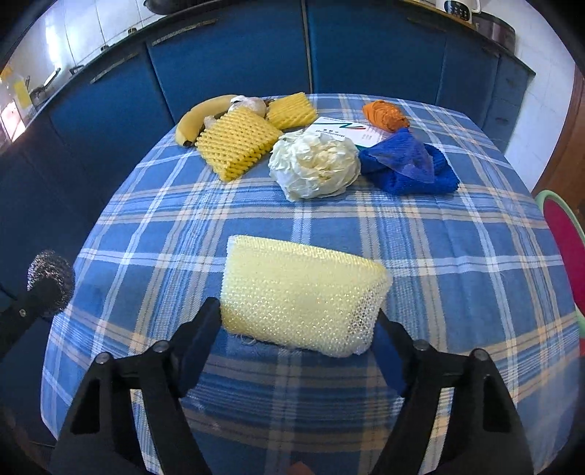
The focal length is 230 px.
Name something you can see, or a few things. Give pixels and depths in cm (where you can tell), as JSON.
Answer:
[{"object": "printed card", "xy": [344, 133]}, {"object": "banana", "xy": [197, 116], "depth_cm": 26.8}, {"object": "blue cloth", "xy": [444, 177], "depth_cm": 15.2}, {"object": "crumpled white paper ball", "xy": [313, 164], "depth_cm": 14.6}, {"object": "pale yellow sponge", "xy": [298, 288], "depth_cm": 10.3}, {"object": "orange wad", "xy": [383, 114], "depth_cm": 17.5}]

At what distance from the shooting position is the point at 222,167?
0.633 feet

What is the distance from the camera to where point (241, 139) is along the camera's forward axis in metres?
0.20

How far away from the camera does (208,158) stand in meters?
0.20

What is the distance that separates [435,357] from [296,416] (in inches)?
2.92

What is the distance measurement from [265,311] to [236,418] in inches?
2.58

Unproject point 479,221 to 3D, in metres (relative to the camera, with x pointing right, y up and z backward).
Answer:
(0.164, 0.018, -0.143)

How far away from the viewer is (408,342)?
0.246 ft

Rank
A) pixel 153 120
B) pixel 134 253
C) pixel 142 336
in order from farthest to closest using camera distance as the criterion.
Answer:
pixel 153 120 → pixel 134 253 → pixel 142 336

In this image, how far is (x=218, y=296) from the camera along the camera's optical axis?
13.5 centimetres

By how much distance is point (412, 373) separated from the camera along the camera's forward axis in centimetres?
6.1

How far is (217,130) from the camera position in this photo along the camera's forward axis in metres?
0.21

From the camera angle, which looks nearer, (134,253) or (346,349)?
(346,349)

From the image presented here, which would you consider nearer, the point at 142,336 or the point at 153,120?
the point at 142,336

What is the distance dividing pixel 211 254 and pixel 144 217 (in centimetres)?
10.1

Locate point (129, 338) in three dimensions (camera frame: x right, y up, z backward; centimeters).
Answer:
(-11.6, -6.9, -11.9)

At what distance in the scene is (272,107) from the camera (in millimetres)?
266

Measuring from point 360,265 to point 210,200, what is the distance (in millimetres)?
145
